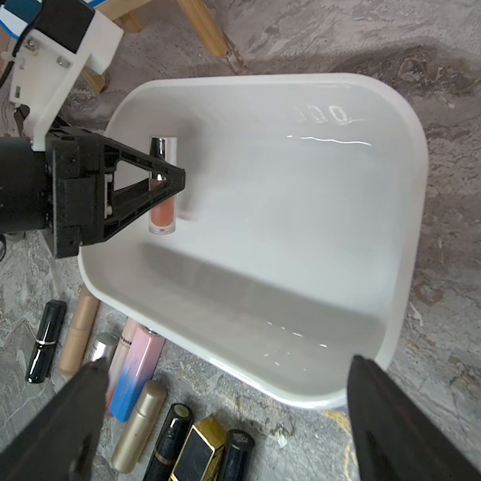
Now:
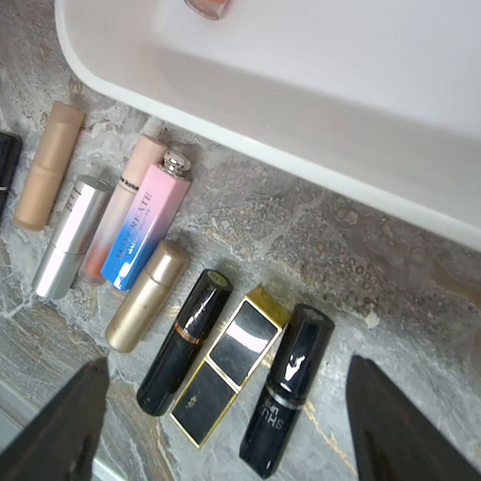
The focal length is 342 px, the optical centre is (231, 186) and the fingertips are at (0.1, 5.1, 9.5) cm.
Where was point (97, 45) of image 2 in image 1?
[102, 260]
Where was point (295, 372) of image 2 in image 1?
out of view
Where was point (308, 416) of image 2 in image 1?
out of view
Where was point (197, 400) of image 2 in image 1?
out of view
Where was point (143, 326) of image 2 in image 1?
[137, 451]
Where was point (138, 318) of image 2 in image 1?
[133, 444]
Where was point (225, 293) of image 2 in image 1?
[186, 423]
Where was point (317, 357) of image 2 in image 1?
[242, 475]
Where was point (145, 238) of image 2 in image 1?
[135, 382]
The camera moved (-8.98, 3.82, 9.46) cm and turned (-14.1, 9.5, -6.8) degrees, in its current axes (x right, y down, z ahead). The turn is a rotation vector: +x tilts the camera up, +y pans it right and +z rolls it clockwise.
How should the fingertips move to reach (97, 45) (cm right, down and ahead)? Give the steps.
Same point in image 1: (102, 260)
Lens distortion: small, but non-square pixels can throw off triangulation
Estimated depth ≈ 17.7 cm
Right of the camera ≈ -6.9 cm
Down from the camera ≈ -6.8 cm
Offset = (right, down, depth) − fingertips = (-6.9, -6.8, 17.7) − (0.1, 5.1, 9.5) = (-7.0, -11.9, 8.2) cm
Between the fingers? no
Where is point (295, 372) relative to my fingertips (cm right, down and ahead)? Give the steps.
Same point in image 1: out of view, so can't triangulate
Estimated depth ≈ 15.9 cm
Right of the camera ≈ 3.0 cm
Down from the camera ≈ 8.1 cm
Offset = (right, down, depth) − fingertips = (3.0, 8.1, 15.9) − (0.1, 5.1, 9.5) = (2.9, 3.0, 6.4) cm
Between the fingers? no
